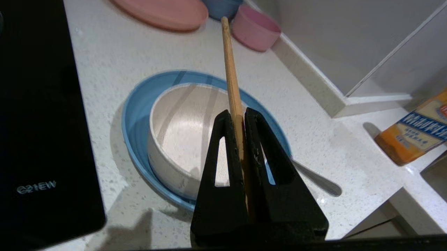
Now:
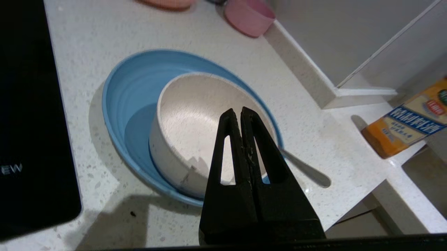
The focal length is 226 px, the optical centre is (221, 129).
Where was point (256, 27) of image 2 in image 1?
[263, 41]
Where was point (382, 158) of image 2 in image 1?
[398, 165]
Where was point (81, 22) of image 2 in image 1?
[102, 51]
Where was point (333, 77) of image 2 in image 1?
[342, 87]
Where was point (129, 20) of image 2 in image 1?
[143, 45]
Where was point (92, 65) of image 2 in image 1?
[112, 89]
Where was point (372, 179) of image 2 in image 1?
[387, 187]
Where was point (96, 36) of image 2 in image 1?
[115, 62]
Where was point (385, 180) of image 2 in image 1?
[402, 188]
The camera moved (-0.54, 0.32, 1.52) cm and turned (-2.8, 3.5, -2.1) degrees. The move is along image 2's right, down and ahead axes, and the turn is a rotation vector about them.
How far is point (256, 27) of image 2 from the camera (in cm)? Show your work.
In image 1: (263, 41)
Lens distortion: small
Corrected for the turn = (263, 41) rotated by (2.8, -3.5, 2.1) degrees = (253, 30)
Parallax in x = 253 - 256 = -3 px, too small to triangulate
Depth ≈ 50.3 cm
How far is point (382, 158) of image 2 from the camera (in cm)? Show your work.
In image 1: (398, 165)
Lens distortion: small
Corrected for the turn = (398, 165) rotated by (2.8, -3.5, 2.1) degrees = (374, 158)
Parallax in x = 374 - 382 = -8 px, too small to triangulate
Depth ≈ 48.5 cm
